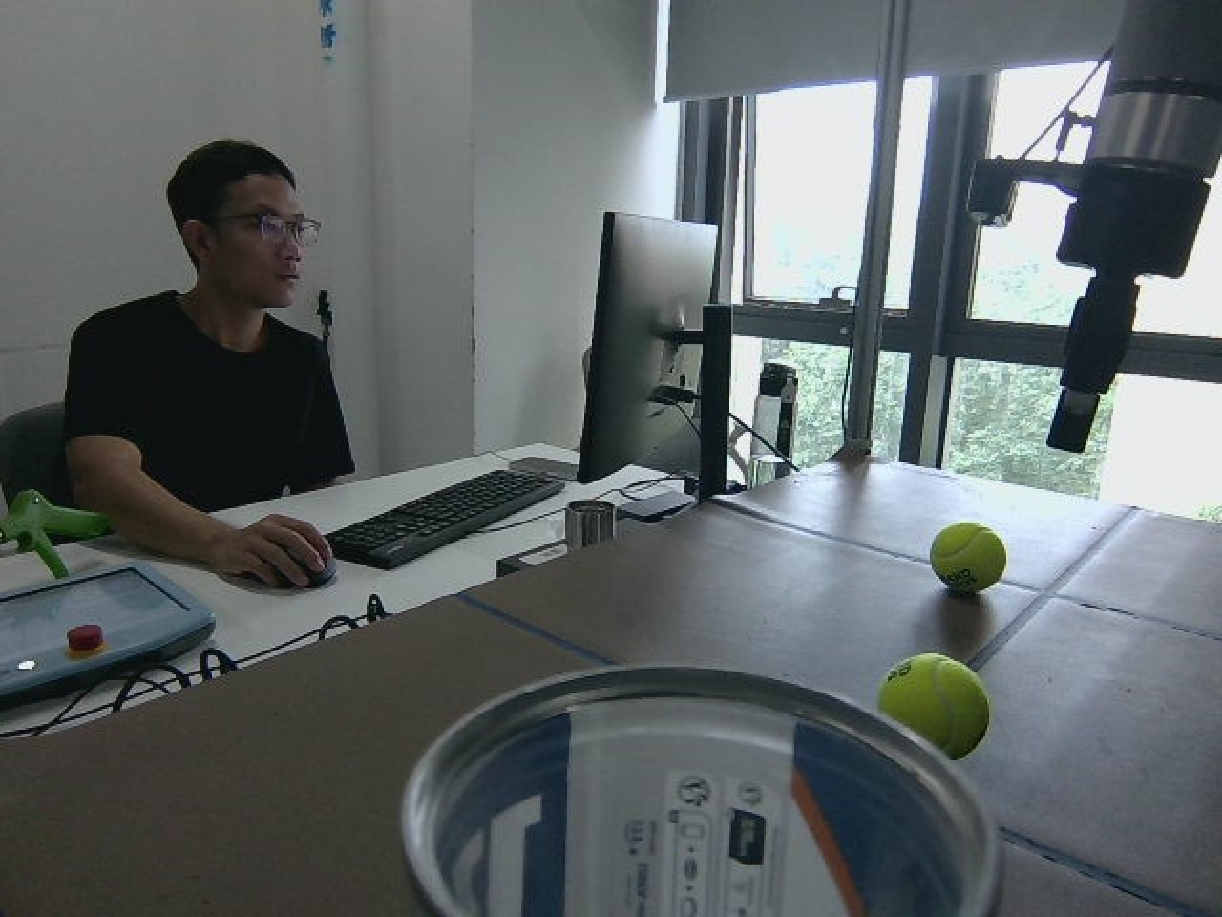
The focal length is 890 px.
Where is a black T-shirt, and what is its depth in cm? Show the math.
Pixel: (231, 428)
Opposite edges: (66, 430), (328, 369)
Apparent span = √((328 − 66)² + (430 − 369)²) = 269 px
True span ≈ 42.0 cm
Distance from the camera = focal length × true span / apparent span = 890 × 42.0 / 269 = 139.0 cm
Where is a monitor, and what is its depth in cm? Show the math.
Pixel: (655, 262)
Opposite edges: (640, 462), (664, 219)
Apparent span = √((664 − 640)² + (462 − 219)²) = 244 px
True span ≈ 32.3 cm
Distance from the camera = focal length × true span / apparent span = 890 × 32.3 / 244 = 117.8 cm
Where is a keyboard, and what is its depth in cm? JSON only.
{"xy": [455, 511], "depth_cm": 132.5}
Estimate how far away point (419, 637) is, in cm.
71.9
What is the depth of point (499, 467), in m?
1.652
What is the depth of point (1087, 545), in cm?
99.2
